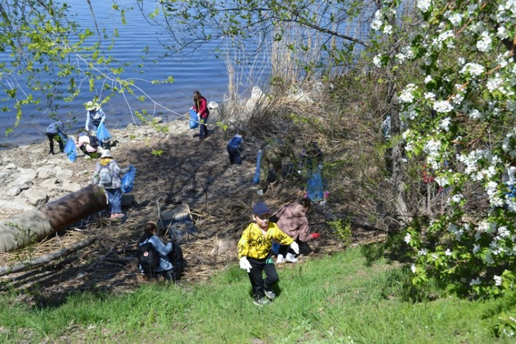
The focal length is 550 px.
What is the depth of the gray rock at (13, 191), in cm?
1209.4
